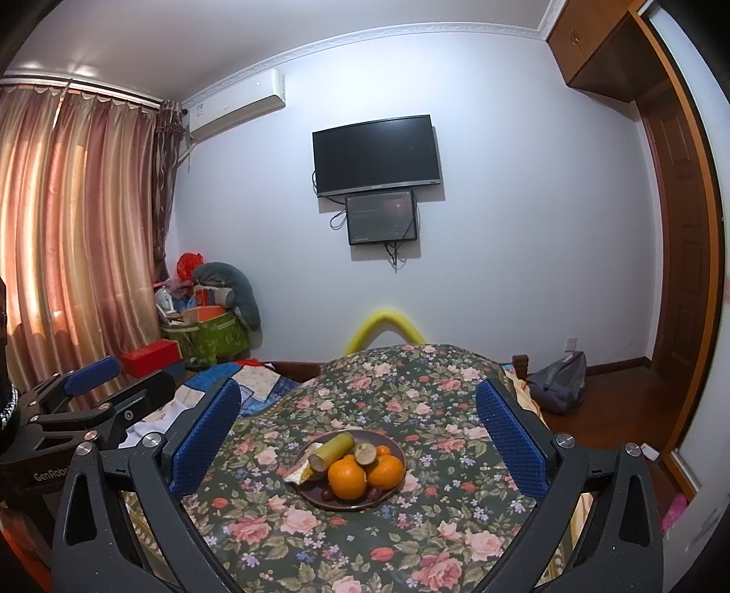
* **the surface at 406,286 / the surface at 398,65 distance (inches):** 59.0
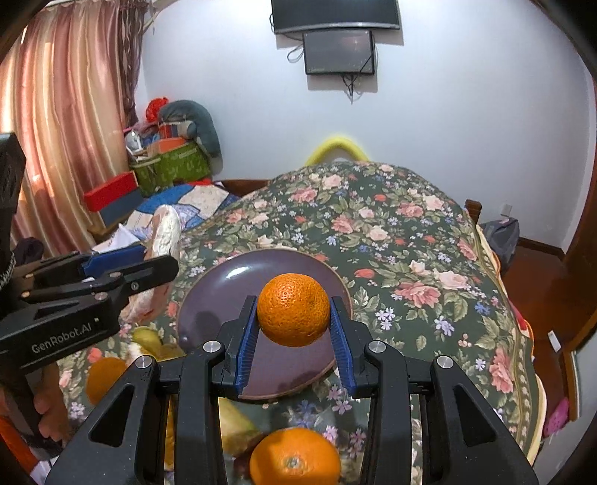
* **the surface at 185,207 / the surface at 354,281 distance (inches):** 33.5
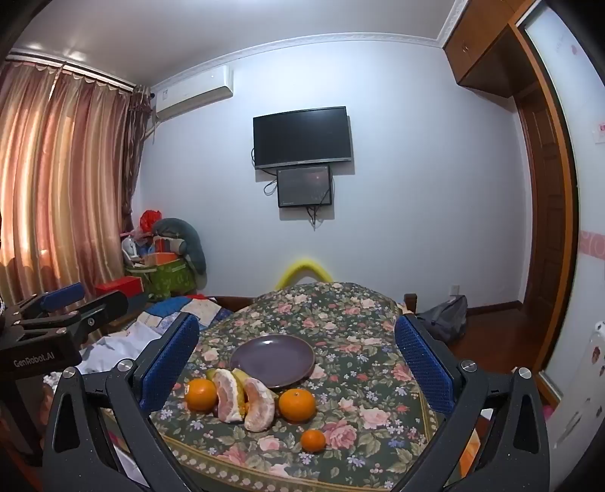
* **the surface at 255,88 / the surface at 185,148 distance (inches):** 33.3
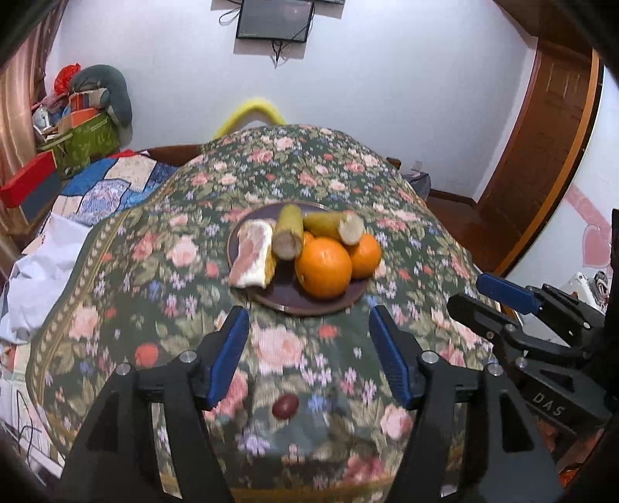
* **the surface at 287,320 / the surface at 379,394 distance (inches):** 5.0
